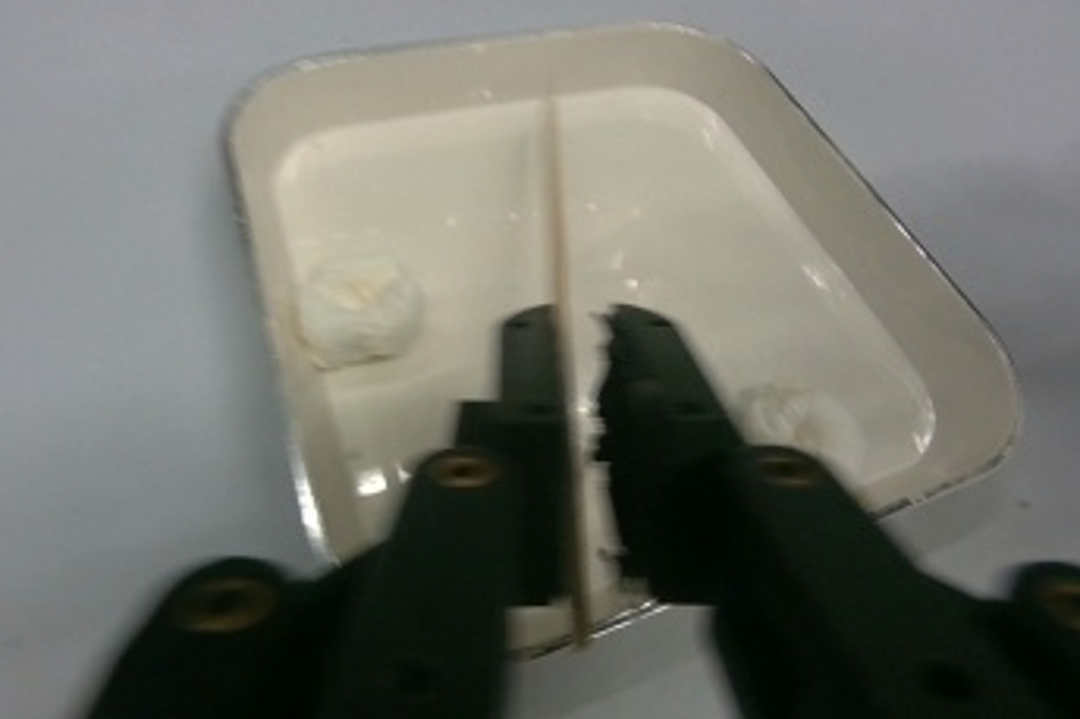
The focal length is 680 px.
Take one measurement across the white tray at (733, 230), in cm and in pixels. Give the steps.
Actual span ≈ 15.3 cm
Opposite edges: (265, 309), (925, 256)
Span in the image = √((925 - 265)² + (309 - 256)²) = 662 px
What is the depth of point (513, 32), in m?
0.23
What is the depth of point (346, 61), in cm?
17.6
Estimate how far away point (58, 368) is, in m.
0.14
